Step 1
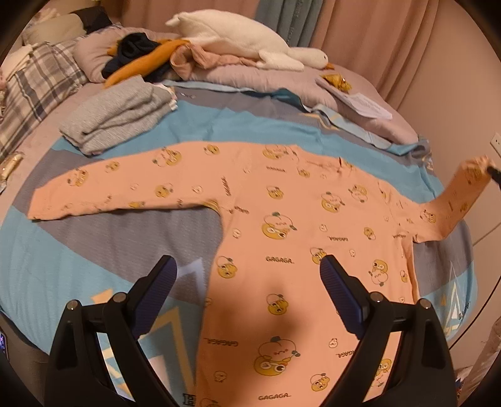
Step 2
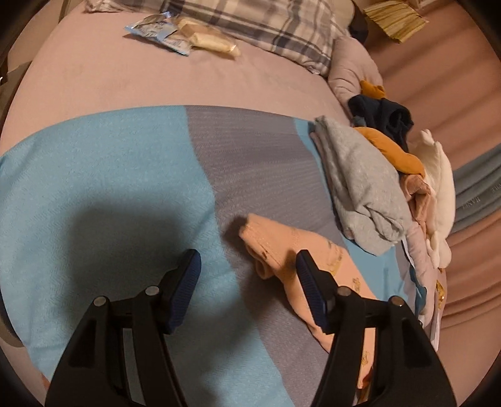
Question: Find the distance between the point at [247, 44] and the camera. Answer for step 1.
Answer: approx. 51.9 cm

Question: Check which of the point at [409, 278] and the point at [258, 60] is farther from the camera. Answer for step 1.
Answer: the point at [258, 60]

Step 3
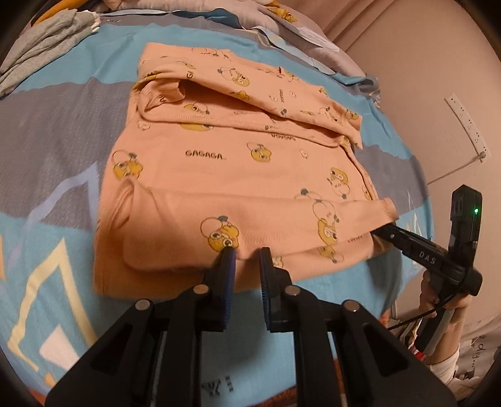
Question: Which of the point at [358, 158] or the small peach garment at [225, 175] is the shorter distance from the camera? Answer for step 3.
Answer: the small peach garment at [225, 175]

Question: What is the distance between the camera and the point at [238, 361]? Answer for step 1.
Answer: approx. 14.0 cm

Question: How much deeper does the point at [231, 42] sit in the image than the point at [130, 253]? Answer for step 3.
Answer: approx. 17.9 cm

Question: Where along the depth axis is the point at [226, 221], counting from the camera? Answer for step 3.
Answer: approx. 12.3 cm

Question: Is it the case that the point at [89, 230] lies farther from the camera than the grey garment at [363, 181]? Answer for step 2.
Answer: no

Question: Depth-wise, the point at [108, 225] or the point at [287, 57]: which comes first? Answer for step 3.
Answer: the point at [108, 225]

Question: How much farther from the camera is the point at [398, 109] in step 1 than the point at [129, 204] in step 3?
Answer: 99.9 cm

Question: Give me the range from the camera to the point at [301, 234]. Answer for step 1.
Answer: approx. 24.6 cm

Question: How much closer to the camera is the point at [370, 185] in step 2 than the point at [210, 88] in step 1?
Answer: 27.3 cm

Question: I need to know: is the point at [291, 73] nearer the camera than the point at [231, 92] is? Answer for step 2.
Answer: no

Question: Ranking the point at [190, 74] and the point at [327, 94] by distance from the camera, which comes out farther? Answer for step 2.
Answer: the point at [327, 94]

